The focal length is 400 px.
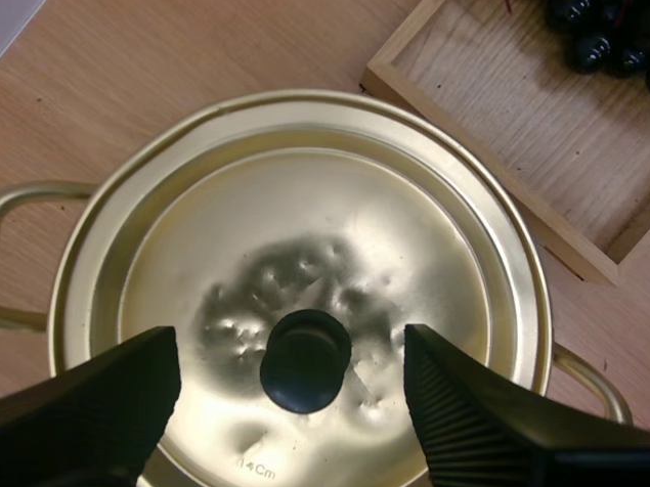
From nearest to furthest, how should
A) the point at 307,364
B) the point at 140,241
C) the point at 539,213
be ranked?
the point at 307,364
the point at 140,241
the point at 539,213

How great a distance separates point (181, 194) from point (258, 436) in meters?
0.088

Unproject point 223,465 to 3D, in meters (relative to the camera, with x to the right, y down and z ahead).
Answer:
(-0.036, 0.080, 0.143)

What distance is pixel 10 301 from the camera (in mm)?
208

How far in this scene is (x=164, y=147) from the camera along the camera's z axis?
13.1 centimetres

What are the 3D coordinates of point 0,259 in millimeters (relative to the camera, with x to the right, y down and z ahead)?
(-168, 8, 207)

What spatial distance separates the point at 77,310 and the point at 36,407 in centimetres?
7.7

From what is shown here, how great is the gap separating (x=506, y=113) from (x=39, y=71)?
0.776 feet

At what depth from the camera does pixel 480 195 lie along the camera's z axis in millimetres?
135

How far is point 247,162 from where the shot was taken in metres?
0.138

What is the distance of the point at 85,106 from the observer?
0.667 feet

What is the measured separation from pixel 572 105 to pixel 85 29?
0.819 feet

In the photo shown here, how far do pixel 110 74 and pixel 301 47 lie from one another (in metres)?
0.098

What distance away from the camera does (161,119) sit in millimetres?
204

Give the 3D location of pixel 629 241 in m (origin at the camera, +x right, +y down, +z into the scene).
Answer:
(0.150, -0.001, 0.191)

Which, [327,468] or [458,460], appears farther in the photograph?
[327,468]

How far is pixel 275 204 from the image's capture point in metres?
0.137

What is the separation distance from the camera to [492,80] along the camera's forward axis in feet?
0.644

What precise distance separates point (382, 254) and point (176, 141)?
7.8 cm

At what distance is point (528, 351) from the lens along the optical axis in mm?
138

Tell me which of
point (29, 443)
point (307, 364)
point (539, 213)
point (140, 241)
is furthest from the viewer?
point (539, 213)

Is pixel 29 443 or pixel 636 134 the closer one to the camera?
pixel 29 443

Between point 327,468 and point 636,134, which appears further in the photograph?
point 636,134
